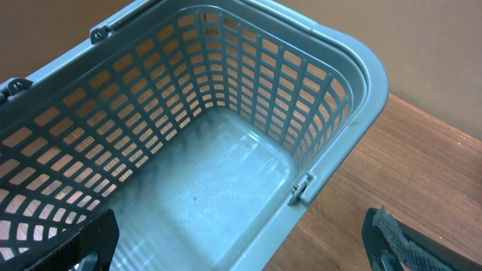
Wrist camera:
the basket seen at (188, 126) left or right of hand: left
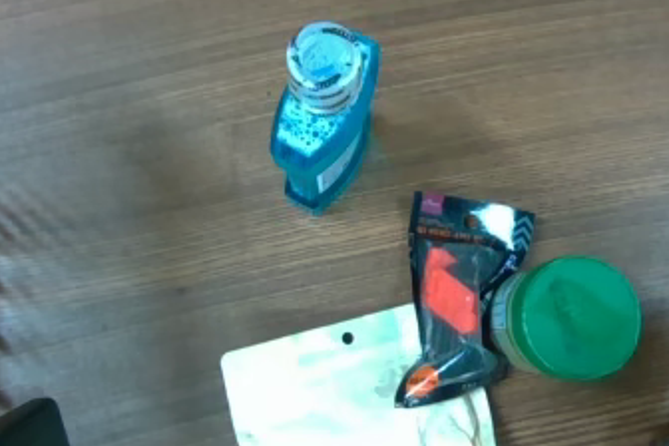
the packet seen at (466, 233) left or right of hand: right
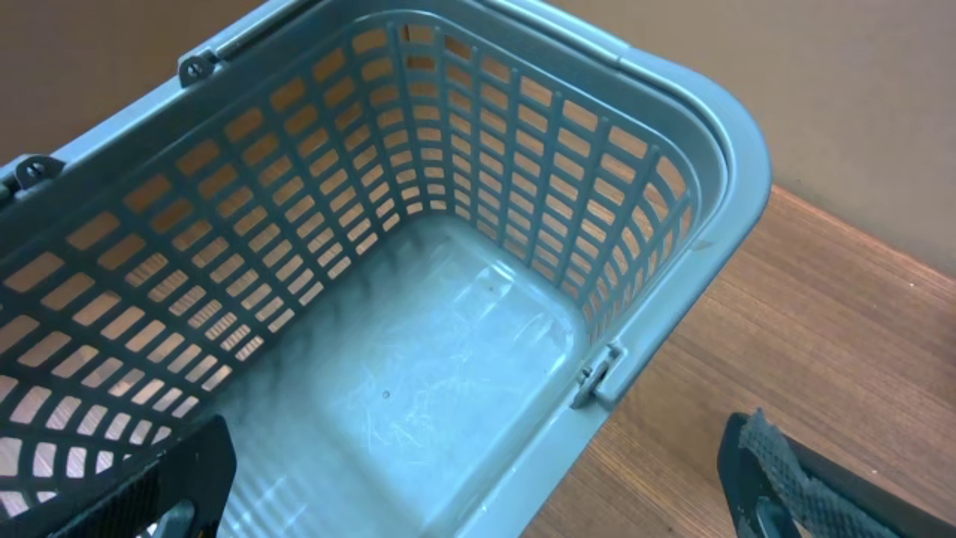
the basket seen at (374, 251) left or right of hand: left
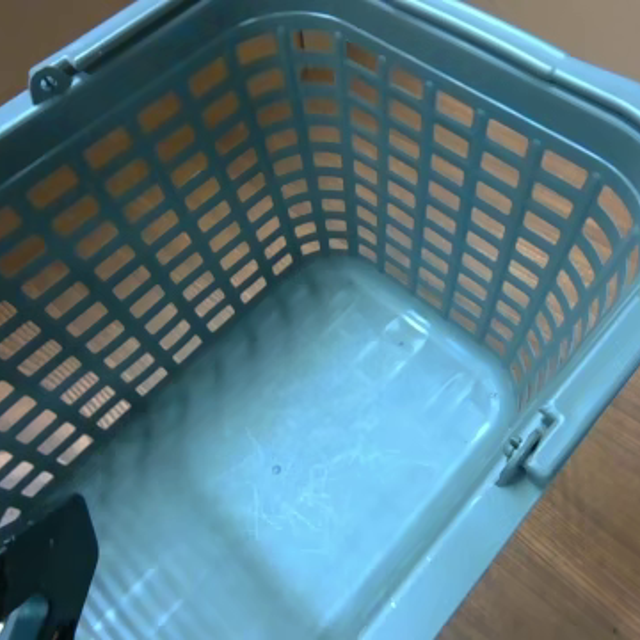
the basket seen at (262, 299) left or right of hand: left
